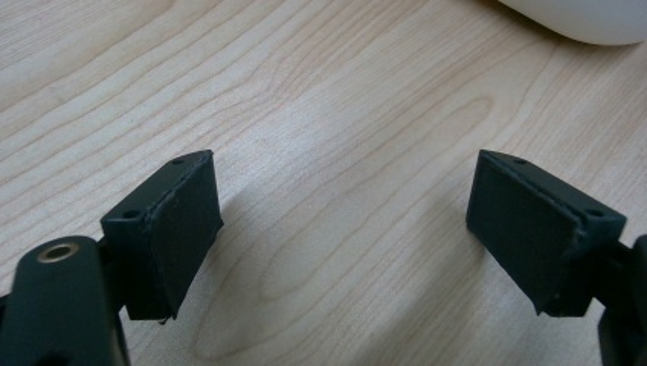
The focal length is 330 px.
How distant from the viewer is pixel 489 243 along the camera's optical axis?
95 mm

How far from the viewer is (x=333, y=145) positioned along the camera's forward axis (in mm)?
122

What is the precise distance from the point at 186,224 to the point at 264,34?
3.80 inches

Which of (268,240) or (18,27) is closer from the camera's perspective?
(268,240)

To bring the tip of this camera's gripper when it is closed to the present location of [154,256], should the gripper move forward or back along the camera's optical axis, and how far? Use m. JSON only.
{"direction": "back", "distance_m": 0.043}

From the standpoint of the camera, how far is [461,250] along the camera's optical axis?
4.29 inches

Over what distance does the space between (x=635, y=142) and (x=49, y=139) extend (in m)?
0.219

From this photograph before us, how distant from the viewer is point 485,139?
4.91 inches

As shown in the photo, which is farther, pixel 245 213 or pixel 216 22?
pixel 216 22

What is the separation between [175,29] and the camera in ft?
0.459

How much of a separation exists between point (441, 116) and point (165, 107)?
106 millimetres

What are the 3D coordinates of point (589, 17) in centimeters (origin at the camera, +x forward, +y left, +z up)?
(12.7, -10.3, 6.4)

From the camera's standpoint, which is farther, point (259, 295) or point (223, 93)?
point (223, 93)

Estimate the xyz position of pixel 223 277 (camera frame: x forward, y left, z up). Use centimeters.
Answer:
(10.4, 3.1, -3.0)

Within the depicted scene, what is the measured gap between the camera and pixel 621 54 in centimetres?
14.3

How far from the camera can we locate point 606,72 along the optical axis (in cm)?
13.9

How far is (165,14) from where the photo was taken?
14.3 centimetres

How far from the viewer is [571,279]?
0.071 m

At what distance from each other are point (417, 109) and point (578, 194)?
0.067m

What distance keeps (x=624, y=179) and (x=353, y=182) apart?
0.100m

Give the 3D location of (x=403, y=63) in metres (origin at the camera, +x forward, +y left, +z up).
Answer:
(0.137, -0.033, 0.050)

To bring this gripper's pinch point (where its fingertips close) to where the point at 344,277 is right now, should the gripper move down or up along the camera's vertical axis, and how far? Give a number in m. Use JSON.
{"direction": "down", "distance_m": 0.034}

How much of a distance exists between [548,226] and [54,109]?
165mm

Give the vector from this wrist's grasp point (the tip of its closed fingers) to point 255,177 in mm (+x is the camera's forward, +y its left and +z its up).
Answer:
(9, 29, -3)

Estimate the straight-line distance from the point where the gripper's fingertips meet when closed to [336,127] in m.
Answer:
0.024
